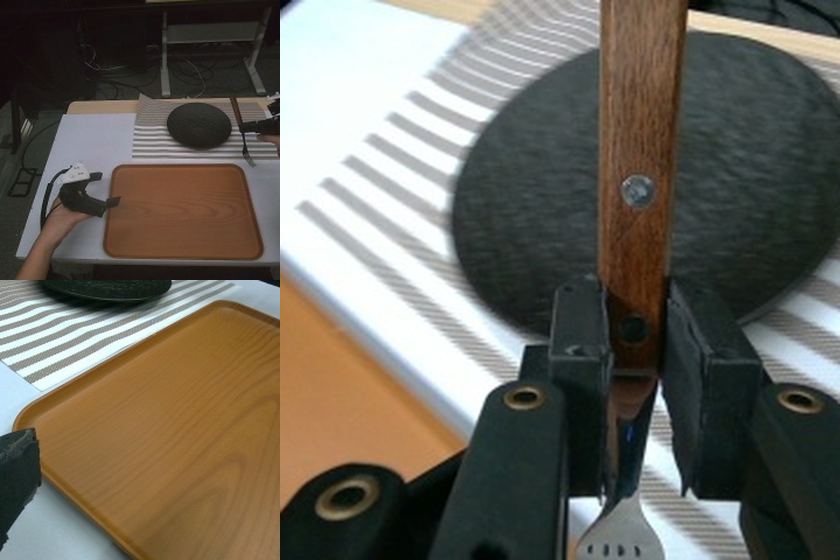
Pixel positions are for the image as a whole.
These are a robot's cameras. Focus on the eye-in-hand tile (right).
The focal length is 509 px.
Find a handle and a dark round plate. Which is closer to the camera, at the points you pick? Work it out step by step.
Handle: at (645, 141), depth ≈ 8.4 cm
Dark round plate: at (754, 176), depth ≈ 25.4 cm
Depths: 8.4 < 25.4
Answer: handle
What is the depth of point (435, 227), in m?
0.309
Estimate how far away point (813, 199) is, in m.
0.232
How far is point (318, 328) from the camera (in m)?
0.288
